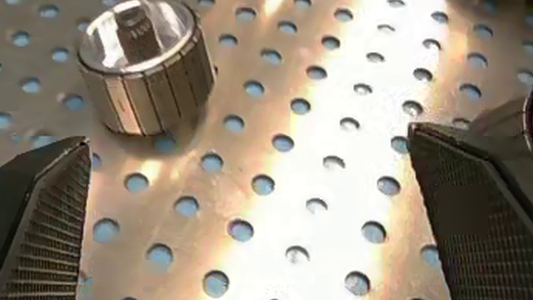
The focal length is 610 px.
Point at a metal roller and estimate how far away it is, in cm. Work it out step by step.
Position in the image: (145, 65)
Endpoints: (124, 1), (167, 129)
Apparent span = sqrt((167 - 124)**2 + (129 - 1)**2) = 135 px
True span ~ 4.6 cm
Depth = focal length * true span / apparent span = 610 * 4.6 / 135 = 20.8 cm
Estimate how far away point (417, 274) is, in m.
0.17
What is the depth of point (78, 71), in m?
0.23
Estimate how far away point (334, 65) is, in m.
0.23
